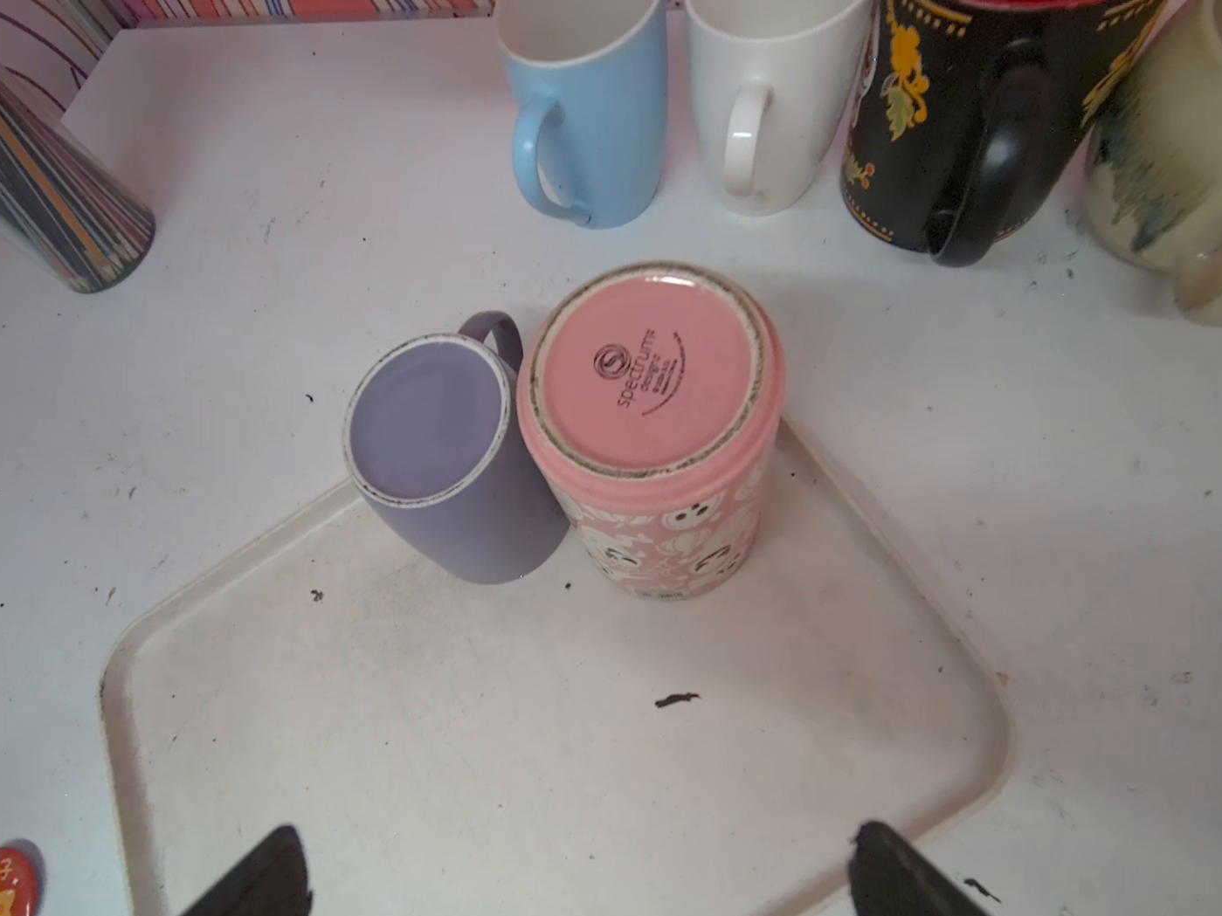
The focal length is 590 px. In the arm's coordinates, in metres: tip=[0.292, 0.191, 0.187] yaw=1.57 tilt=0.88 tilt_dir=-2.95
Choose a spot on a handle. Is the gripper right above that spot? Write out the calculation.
Handle: pixel (541, 111)
Spot straight below the gripper: (655, 806)
Error right in the picture ≈ -0.024 m
Error up in the picture ≈ 0.277 m
Picture right, in the arm's axes = (cos(yaw), sin(yaw)) = (cos(1.57), sin(1.57)) = (0.001, 1.000)
Picture up, in the arm's axes = (-sin(yaw), cos(yaw)) = (-1.000, 0.001)
Move = error right * picture right + error up * picture up = -0.024 * (0.001, 1.000) + 0.277 * (-1.000, 0.001) = (-0.277, -0.024) m
Target = tip + move = (0.292, 0.191) + (-0.277, -0.024) = (0.015, 0.167) m
Distance to move = sqrt((-0.277)^2 + (-0.024)^2) = 0.278 m
Lined up (within 0.02 m)? 0.278 >= 0.02, so no
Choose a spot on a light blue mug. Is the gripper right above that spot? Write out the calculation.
Light blue mug: pixel (599, 190)
Spot straight below the gripper: (655, 806)
Error right in the picture ≈ -0.008 m
Error up in the picture ≈ 0.294 m
Picture right, in the arm's axes = (cos(yaw), sin(yaw)) = (cos(1.57), sin(1.57)) = (0.001, 1.000)
Picture up, in the arm's axes = (-sin(yaw), cos(yaw)) = (-1.000, 0.001)
Move = error right * picture right + error up * picture up = -0.008 * (0.001, 1.000) + 0.294 * (-1.000, 0.001) = (-0.294, -0.008) m
Target = tip + move = (0.292, 0.191) + (-0.294, -0.008) = (-0.002, 0.183) m
Distance to move = sqrt((-0.294)^2 + (-0.008)^2) = 0.294 m
Lined up (within 0.02 m)? 0.294 >= 0.02, so no
